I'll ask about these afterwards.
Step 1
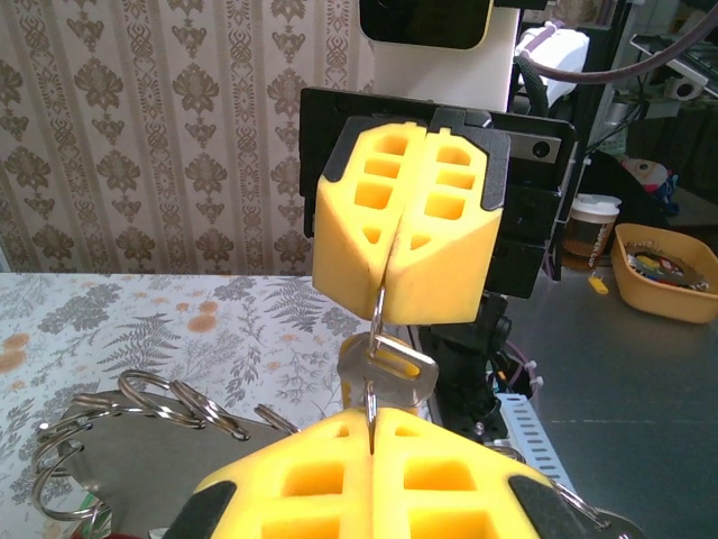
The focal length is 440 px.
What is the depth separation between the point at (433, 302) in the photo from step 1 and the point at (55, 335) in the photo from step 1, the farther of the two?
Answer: ~49.2 centimeters
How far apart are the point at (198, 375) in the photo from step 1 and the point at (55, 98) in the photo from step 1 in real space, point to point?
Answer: ~47.8 centimeters
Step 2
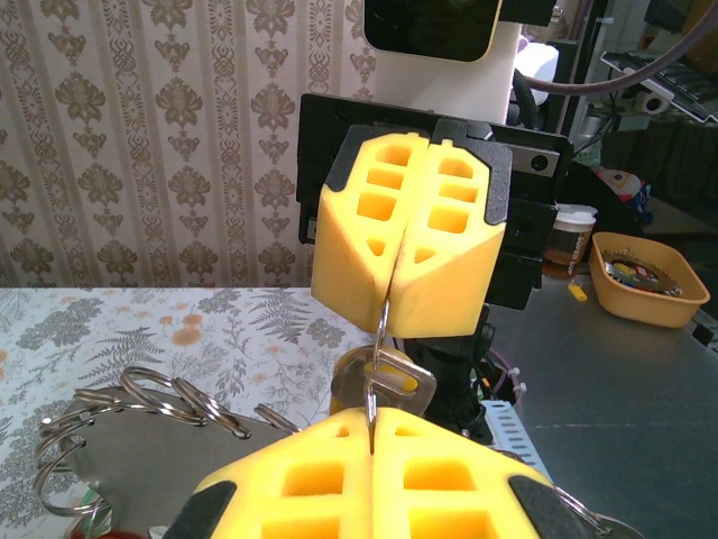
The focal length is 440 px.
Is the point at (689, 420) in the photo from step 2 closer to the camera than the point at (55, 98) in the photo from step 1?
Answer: yes
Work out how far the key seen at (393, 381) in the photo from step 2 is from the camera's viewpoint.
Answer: ~11.2 centimeters
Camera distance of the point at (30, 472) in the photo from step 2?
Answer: ~43.9 centimeters
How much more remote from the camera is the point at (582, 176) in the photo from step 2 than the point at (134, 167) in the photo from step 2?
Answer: ~50.5 centimeters
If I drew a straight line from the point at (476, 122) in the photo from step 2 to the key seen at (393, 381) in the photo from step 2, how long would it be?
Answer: ~9.2 centimeters
